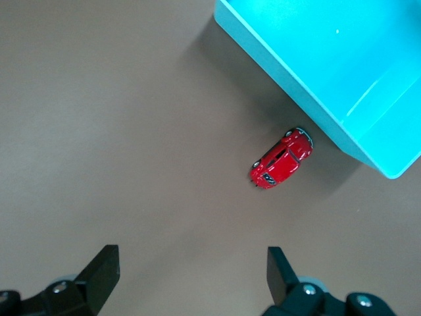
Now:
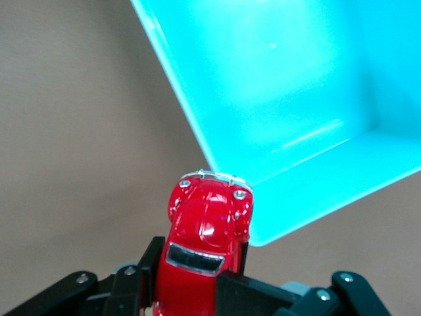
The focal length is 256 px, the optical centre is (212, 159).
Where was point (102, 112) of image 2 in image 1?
[233, 133]
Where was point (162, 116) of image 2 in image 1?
[274, 118]
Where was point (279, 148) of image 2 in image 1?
[366, 105]
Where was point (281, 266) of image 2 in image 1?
[399, 197]
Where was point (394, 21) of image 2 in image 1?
out of view
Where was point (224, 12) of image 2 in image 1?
[294, 27]
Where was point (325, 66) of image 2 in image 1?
[380, 28]
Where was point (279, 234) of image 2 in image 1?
[406, 164]
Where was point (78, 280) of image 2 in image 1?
on the gripper
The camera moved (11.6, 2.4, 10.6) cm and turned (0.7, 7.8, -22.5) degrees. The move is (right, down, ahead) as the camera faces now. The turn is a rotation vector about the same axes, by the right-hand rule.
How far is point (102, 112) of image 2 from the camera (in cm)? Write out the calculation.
Same point in image 1: (233, 133)
Lens distortion: small
With the camera's turn undone = (233, 133) rotated by (-0.7, -7.8, 22.5) degrees = (207, 139)
Shift in x = 207 − 102 = 105 px
Pixels from centre = 207 − 212 = -5 px
Depth = (focal length × move right − pixels from centre × move ahead) ÷ shift = (256 × 11.6 − (-5) × 10.6) ÷ 105 = (2969.6 − (-53)) ÷ 105 = 3022.6 ÷ 105 = 28.8 cm
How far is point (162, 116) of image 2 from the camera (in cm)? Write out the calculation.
Same point in image 1: (274, 118)
Lens distortion: small
With the camera's turn undone = (274, 118) rotated by (-0.7, -7.8, 22.5) degrees = (249, 142)
Shift in x = 249 − 162 = 87 px
Pixels from centre = 249 − 212 = 37 px
Depth = (focal length × move right − pixels from centre × move ahead) ÷ shift = (256 × 11.6 − 37 × 10.6) ÷ 87 = (2969.6 − 392.2) ÷ 87 = 2577.4 ÷ 87 = 29.6 cm
